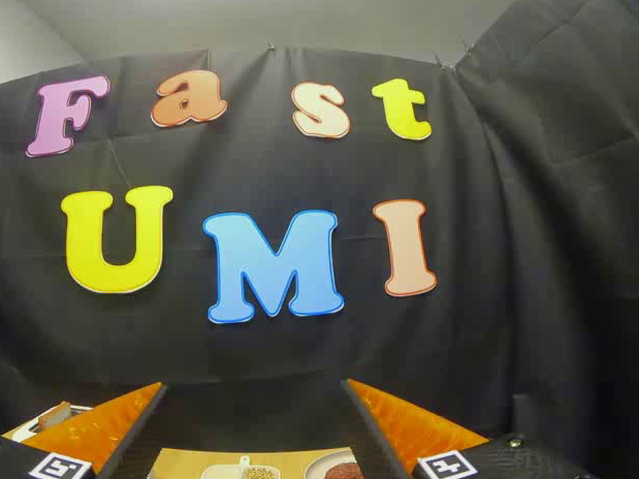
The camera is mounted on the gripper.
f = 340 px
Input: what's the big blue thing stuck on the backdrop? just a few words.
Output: a letter m cutout
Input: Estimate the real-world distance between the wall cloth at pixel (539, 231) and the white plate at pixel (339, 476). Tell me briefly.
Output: 86.6 cm or so.
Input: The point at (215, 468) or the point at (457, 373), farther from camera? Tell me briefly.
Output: I'd go with the point at (457, 373).
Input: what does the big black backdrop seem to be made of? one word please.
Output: fabric
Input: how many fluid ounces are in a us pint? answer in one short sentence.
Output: there are 16 fluid ounces in a us pint.
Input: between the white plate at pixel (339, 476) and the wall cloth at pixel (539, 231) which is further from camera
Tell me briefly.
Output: The farther one is the wall cloth.
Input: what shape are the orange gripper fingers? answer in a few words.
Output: pointed, like triangles
